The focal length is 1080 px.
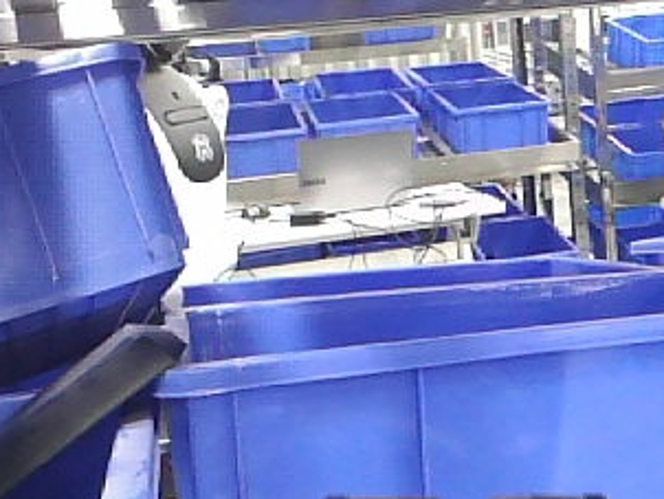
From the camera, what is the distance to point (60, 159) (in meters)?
0.731

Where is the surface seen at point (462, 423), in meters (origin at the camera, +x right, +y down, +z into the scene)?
(0.075, 0.099, 0.616)

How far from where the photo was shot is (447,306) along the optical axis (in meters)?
1.026

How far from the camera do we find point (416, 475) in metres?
0.620

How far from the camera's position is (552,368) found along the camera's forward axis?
24.50 inches

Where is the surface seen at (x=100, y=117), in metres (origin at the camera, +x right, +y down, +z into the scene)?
(-0.152, -0.088, 0.745)

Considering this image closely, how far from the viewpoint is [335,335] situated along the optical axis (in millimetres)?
1032

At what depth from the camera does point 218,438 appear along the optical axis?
60.5cm

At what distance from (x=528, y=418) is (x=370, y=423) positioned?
9.3 cm

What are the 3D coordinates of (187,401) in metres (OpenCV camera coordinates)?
(-0.078, 0.083, 0.605)

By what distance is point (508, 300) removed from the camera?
1.016m

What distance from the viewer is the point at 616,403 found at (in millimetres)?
629

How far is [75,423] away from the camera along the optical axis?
63.7 centimetres
